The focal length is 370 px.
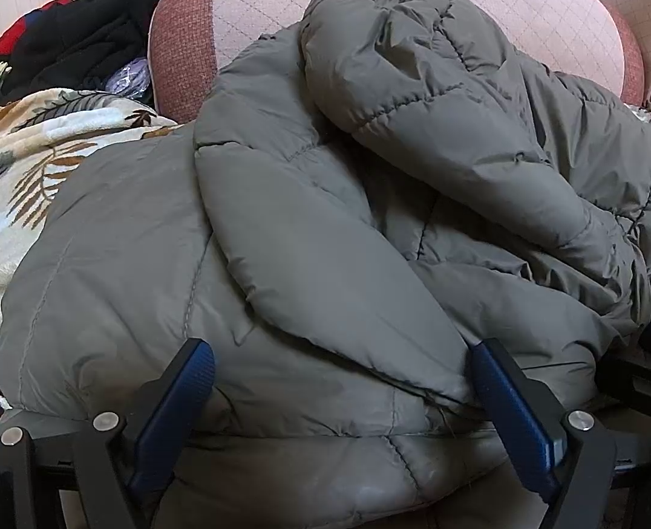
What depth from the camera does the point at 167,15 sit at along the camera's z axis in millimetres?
368

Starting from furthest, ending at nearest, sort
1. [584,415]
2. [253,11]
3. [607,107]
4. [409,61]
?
[253,11] > [607,107] > [409,61] > [584,415]

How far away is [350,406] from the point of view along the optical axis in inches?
3.72

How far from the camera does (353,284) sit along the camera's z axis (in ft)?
0.346

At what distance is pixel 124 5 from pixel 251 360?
23.20 inches

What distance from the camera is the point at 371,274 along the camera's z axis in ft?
0.359

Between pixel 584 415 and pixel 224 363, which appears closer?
pixel 584 415

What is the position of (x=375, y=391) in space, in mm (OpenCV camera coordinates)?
(13, 34, 96)

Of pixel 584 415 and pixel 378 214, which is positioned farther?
pixel 378 214

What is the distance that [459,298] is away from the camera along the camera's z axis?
110 millimetres

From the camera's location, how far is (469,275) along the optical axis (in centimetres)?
11.2

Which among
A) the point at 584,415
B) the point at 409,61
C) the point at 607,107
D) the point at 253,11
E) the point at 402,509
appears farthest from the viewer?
the point at 253,11

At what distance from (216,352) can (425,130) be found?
0.300 feet

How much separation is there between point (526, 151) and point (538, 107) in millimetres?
80

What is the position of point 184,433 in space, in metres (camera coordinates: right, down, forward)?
(-0.036, 0.043, 0.082)

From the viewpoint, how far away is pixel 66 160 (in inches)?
12.24

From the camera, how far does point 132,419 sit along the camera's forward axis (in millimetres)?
71

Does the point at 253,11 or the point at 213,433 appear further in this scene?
the point at 253,11

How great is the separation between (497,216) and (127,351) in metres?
0.125

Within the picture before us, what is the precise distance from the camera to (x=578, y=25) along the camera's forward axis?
1.219ft

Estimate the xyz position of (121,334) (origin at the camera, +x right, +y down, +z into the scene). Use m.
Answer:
(-0.066, 0.023, 0.106)

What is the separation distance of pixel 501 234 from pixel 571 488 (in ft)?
0.289

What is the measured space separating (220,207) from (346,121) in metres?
0.052
